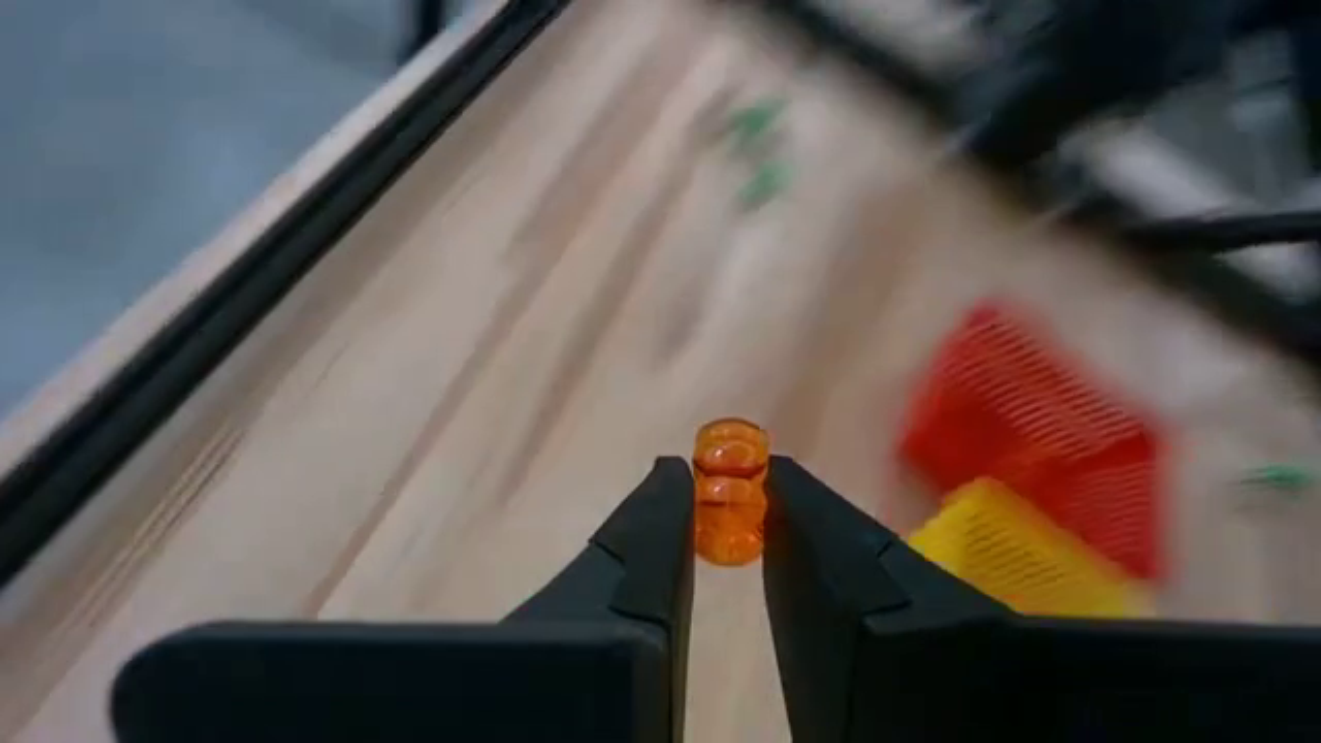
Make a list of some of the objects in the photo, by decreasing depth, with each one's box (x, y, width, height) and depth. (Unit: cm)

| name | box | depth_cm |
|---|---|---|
| green plastic toy | [1241, 464, 76, 31] | 51.8 |
| green plastic toy | [727, 97, 59, 58] | 48.8 |
| green plastic toy | [739, 159, 52, 52] | 47.3 |
| red plastic basket | [900, 303, 262, 275] | 41.7 |
| yellow plastic basket | [908, 479, 238, 138] | 33.6 |

